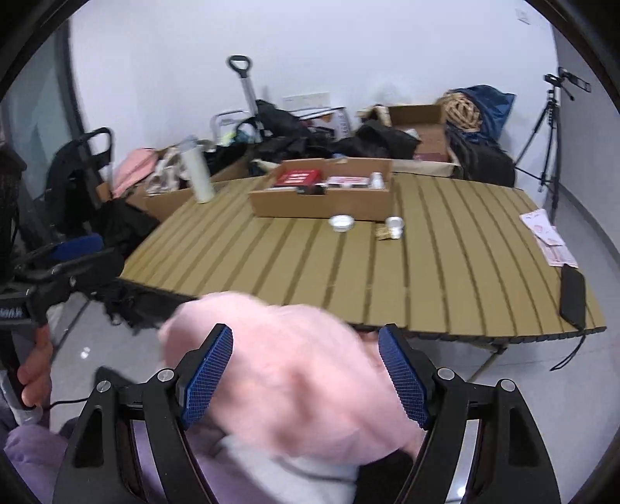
How far does the camera sit from pixel (x=131, y=167), in inches? No need to be exact. Answer in JSON.
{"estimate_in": 46}

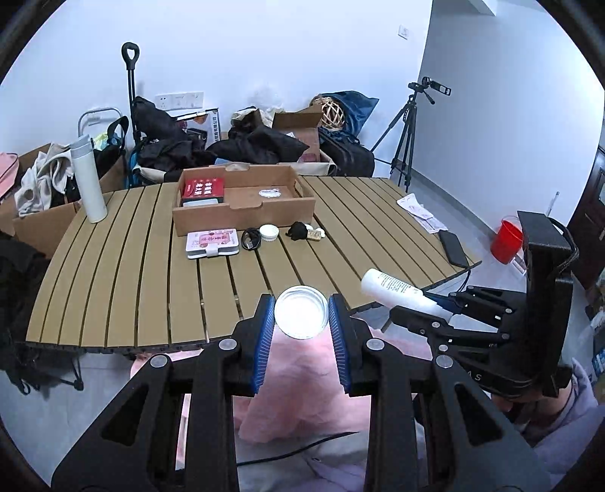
How far does the camera sit from pixel (x=460, y=343), in inches? No need to be exact. Answer in JSON.
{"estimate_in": 5}

